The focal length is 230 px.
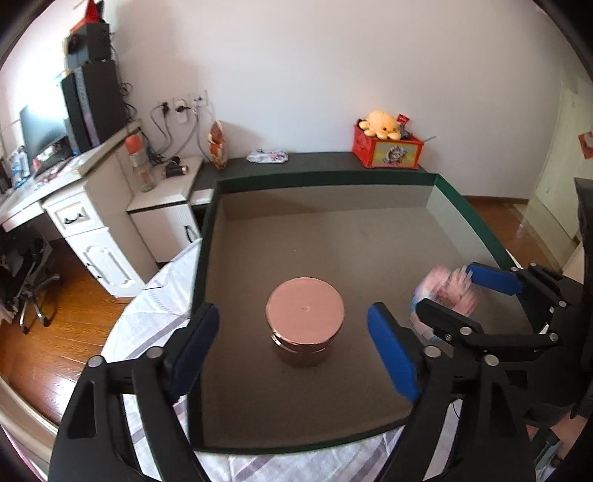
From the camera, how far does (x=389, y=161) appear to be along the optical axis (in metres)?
1.011

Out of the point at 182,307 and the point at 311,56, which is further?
the point at 311,56

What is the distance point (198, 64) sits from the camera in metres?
0.736

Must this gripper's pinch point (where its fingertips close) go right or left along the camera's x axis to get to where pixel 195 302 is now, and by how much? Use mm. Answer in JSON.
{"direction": "left", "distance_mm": 62}

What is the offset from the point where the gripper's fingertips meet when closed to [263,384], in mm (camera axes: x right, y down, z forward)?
(-20, 65, 9)

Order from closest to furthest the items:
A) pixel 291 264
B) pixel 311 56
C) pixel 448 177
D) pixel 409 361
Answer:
pixel 409 361 < pixel 291 264 < pixel 311 56 < pixel 448 177

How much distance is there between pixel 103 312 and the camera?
0.894 m

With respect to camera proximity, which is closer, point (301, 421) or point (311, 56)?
point (301, 421)

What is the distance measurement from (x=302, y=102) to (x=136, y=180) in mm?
864

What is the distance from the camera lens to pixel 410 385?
5.9cm

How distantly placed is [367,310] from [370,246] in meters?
0.078

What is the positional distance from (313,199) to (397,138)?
0.922 metres

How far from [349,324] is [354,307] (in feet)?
0.054

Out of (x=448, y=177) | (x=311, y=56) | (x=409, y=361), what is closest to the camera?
(x=409, y=361)

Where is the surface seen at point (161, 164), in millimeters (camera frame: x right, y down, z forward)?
(-691, -425, 1018)

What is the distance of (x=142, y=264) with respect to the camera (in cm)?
90.6

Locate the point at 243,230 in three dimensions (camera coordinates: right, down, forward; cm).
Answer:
(-5.2, -1.6, 24.8)

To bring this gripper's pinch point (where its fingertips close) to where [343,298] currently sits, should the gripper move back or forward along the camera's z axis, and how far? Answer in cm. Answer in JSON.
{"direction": "forward", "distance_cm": 5.8}

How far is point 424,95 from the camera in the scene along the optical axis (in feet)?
3.086

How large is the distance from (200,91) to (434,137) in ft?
4.540

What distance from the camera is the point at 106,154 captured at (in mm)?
635

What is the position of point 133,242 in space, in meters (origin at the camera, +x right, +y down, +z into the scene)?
(-0.703, -0.008, 0.841)

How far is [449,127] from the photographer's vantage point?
108.2 centimetres

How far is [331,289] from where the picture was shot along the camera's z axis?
0.441ft

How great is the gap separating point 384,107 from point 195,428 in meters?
1.362

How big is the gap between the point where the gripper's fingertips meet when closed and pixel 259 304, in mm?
62

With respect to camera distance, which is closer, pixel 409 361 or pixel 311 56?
pixel 409 361
